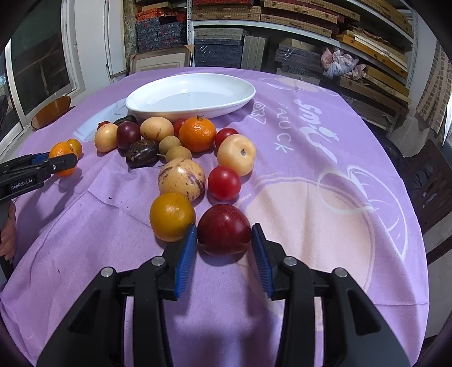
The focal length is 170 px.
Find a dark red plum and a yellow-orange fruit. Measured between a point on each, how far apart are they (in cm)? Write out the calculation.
Dark red plum: at (224, 229), depth ≈ 11.0 cm
Yellow-orange fruit: at (171, 216), depth ≈ 12.0 cm
Difference in the image plane ≈ 3.8 cm
Depth difference = 12.0 - 11.0 = 1.0 cm
Distance = sqrt(difference in the image plane^2 + depth difference^2) = sqrt(3.8^2 + 1.0^2) = 3.9 cm
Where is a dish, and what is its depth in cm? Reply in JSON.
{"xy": [237, 102], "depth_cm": 24.1}
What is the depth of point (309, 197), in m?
0.173
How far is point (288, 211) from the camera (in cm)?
16.1
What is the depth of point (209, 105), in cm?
30.3
